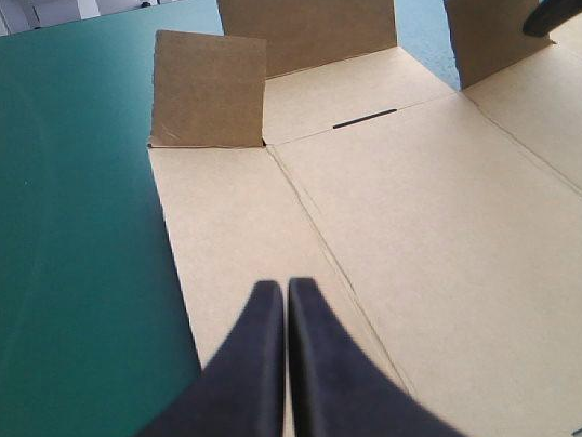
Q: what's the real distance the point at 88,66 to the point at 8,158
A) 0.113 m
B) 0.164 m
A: B
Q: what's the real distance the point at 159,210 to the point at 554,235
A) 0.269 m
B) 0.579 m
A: A
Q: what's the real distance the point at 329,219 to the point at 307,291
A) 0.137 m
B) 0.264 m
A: B
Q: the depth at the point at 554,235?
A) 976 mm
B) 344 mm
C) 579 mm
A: B
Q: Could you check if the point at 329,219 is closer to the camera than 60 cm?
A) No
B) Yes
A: B
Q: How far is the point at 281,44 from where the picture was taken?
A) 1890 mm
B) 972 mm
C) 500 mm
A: C
